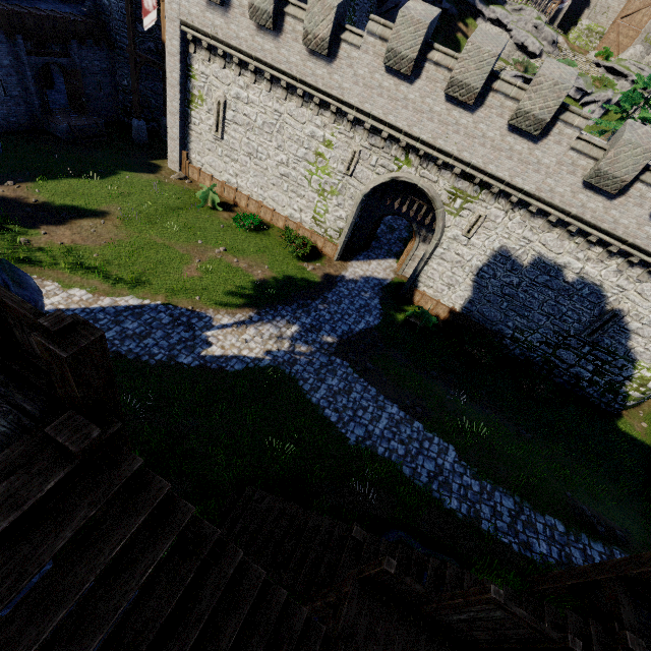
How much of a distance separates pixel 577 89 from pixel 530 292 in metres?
33.8

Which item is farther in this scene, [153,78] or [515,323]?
[153,78]

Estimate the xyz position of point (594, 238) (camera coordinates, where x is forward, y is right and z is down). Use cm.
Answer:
(1507, 1246, -403)

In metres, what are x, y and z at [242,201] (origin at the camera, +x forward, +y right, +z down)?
(22.20, -5.65, -8.43)

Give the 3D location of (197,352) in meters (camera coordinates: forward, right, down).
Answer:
(13.56, -5.32, 1.12)

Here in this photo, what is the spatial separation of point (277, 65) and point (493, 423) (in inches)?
809

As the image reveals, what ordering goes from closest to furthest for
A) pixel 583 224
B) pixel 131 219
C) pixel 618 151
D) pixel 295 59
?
pixel 618 151, pixel 583 224, pixel 295 59, pixel 131 219

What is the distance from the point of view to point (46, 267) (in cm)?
1408

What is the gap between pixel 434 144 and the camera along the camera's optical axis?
15.4 m

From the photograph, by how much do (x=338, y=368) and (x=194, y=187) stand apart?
16.3 meters

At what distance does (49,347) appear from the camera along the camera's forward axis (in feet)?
8.14

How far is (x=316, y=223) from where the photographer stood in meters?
20.9

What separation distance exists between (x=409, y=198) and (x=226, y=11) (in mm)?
12942

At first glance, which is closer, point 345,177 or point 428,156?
point 428,156

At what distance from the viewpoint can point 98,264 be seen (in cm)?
1509

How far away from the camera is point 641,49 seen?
121 ft

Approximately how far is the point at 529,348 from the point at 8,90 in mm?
34084

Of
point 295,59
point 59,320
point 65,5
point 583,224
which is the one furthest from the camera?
point 65,5

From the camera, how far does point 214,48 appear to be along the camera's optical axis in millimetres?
17703

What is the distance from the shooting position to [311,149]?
1850 cm

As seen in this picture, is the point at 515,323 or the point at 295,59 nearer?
the point at 295,59

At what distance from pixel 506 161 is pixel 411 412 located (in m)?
12.0

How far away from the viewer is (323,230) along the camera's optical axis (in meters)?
21.0
